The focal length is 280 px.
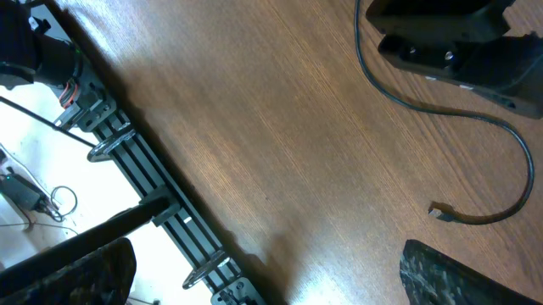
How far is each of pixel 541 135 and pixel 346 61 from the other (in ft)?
0.912

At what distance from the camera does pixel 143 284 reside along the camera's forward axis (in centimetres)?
44.2

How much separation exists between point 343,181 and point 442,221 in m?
0.150

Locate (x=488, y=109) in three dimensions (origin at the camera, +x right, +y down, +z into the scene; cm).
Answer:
(29.7, -5.7, 36.9)

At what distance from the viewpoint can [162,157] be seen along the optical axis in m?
0.420

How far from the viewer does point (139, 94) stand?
1.364 feet

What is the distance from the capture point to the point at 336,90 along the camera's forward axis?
0.387 meters

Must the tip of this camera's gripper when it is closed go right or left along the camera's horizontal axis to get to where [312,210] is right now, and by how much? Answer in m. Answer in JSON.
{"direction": "right", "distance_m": 0.064}

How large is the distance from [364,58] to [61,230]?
55.0cm

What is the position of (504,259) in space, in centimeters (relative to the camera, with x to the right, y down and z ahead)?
(33.0, 15.1, 38.2)

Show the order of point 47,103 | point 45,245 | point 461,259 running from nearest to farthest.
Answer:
point 461,259 < point 47,103 < point 45,245

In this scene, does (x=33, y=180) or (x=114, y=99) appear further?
(x=33, y=180)

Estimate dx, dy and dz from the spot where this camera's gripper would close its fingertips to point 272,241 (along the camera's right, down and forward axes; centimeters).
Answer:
(0.6, 9.9, 31.8)

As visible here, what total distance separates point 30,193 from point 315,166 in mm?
468

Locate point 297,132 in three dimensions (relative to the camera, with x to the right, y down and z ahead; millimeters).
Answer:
(41, -28, 397)

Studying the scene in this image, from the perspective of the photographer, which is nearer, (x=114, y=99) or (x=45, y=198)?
(x=114, y=99)

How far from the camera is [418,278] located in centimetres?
8.4

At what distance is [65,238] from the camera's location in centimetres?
45.6

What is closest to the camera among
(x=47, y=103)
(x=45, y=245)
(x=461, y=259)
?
(x=461, y=259)

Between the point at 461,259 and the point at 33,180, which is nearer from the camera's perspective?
the point at 461,259

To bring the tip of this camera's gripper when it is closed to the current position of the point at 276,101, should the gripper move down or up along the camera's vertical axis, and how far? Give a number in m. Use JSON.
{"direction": "up", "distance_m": 0.108}

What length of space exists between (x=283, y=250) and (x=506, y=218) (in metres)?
0.311

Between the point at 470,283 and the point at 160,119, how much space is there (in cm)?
41.8

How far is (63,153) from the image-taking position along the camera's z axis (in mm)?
438

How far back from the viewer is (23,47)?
0.953ft

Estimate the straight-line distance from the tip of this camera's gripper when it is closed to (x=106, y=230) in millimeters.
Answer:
241

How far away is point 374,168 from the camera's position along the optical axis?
390mm
